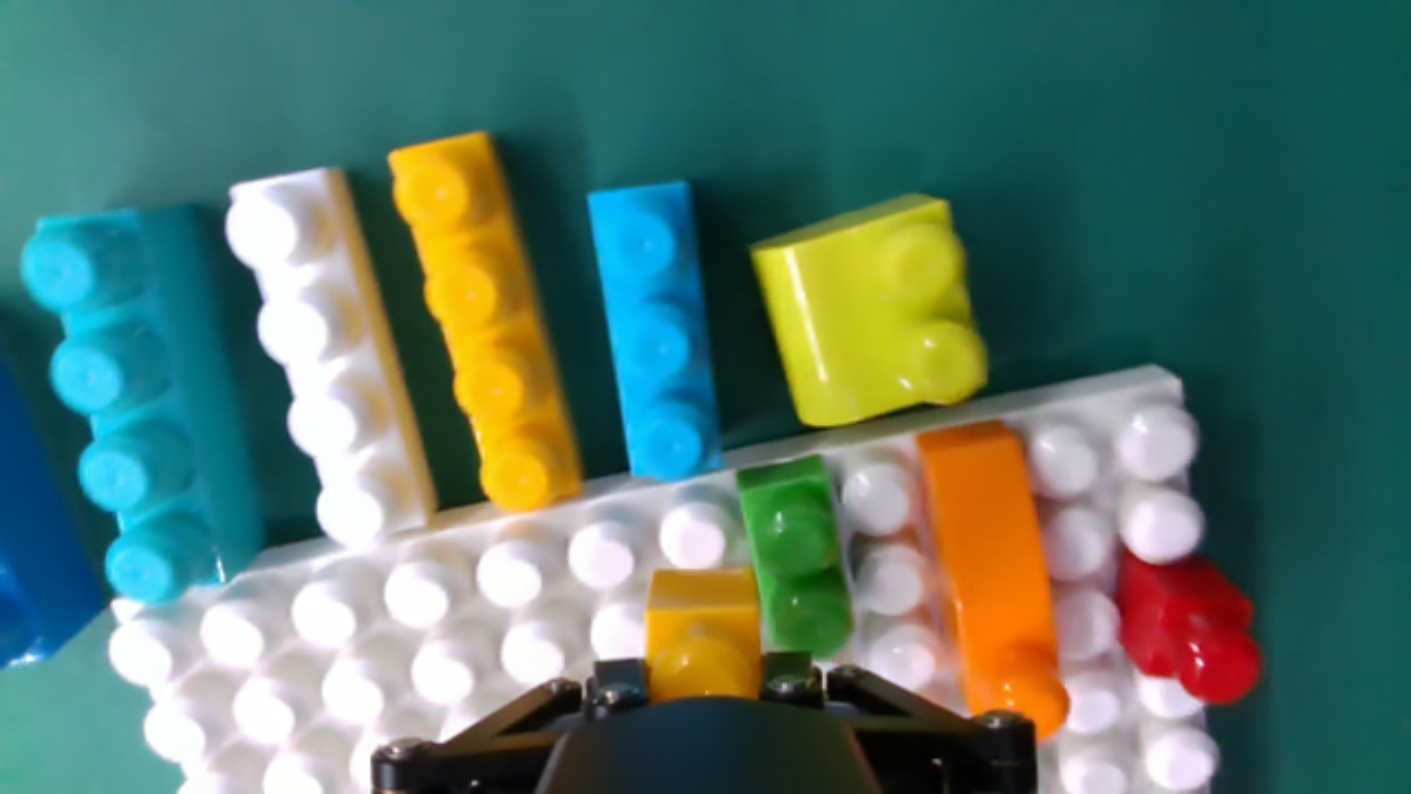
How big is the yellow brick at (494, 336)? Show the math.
Real size ≈ 12.4 cm
Edge pixels: (435, 141), (545, 504)
Size in the image = √((545 - 435)² + (504 - 141)²) = 379 px
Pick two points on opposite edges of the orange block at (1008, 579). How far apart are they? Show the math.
Real size ≈ 3.1 cm
Edge pixels: (952, 590), (1045, 573)
Size in the image = √((1045 - 952)² + (590 - 573)²) = 95 px
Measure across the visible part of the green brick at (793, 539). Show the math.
Real size ≈ 6.4 cm
Edge pixels: (780, 464), (813, 651)
Size in the image = √((813 - 780)² + (651 - 464)²) = 190 px
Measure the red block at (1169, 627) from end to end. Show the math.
Real size ≈ 4.1 cm
Edge pixels: (1122, 624), (1246, 632)
Size in the image = √((1246 - 1122)² + (632 - 624)²) = 124 px
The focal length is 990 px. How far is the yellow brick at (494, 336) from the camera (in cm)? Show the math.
Depth = focal length · real size / size in the image = 990 · 12.4 / 379 = 32.4 cm
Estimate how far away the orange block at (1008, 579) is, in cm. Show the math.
Depth = focal length · real size / size in the image = 990 · 3.1 / 95 = 32.3 cm
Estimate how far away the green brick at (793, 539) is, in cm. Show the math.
Depth = focal length · real size / size in the image = 990 · 6.4 / 190 = 33.3 cm
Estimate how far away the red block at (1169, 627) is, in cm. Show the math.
Depth = focal length · real size / size in the image = 990 · 4.1 / 124 = 32.7 cm
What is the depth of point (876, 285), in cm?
32.0
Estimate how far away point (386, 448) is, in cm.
35.0
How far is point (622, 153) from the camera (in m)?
0.350
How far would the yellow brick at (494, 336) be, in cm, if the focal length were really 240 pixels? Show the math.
Depth = focal length · real size / size in the image = 240 · 12.4 / 379 = 7.9 cm
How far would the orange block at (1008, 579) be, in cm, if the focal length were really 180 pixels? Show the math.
Depth = focal length · real size / size in the image = 180 · 3.1 / 95 = 5.9 cm
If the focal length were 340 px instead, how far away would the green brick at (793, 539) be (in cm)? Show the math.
Depth = focal length · real size / size in the image = 340 · 6.4 / 190 = 11.5 cm
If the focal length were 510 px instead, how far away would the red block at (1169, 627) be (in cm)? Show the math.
Depth = focal length · real size / size in the image = 510 · 4.1 / 124 = 16.9 cm
